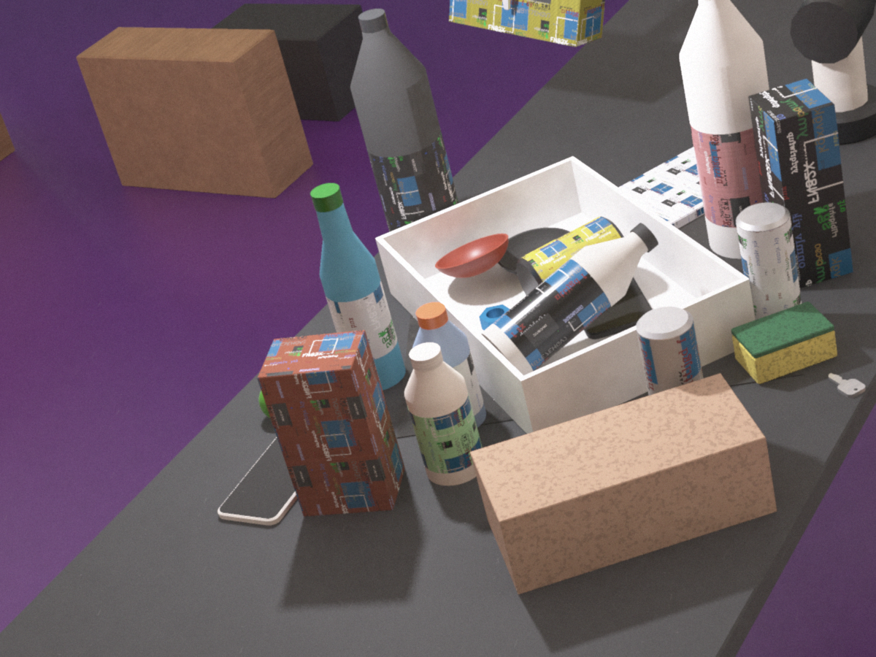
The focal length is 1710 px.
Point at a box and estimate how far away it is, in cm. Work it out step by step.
Location: (332, 423)
Opposite edges: (305, 336), (357, 512)
Span in pixels = sqrt((357 - 305)^2 + (512 - 336)^2) = 184 px
True span ≈ 18.0 cm
Depth = focal length * true span / span in pixels = 1710 * 18.0 / 184 = 167.3 cm
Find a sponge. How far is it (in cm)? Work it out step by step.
Location: (784, 342)
Opposite edges: (736, 359), (833, 325)
Span in pixels = sqrt((833 - 736)^2 + (359 - 325)^2) = 103 px
True span ≈ 10.0 cm
Depth = focal length * true span / span in pixels = 1710 * 10.0 / 103 = 166.0 cm
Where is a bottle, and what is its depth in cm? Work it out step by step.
Location: (569, 300)
Opposite edges: (503, 356), (651, 231)
Span in pixels = sqrt((651 - 503)^2 + (356 - 231)^2) = 194 px
True span ≈ 20.4 cm
Depth = focal length * true span / span in pixels = 1710 * 20.4 / 194 = 179.8 cm
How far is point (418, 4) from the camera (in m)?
5.140
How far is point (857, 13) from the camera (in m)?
1.983
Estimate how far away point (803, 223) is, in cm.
177.6
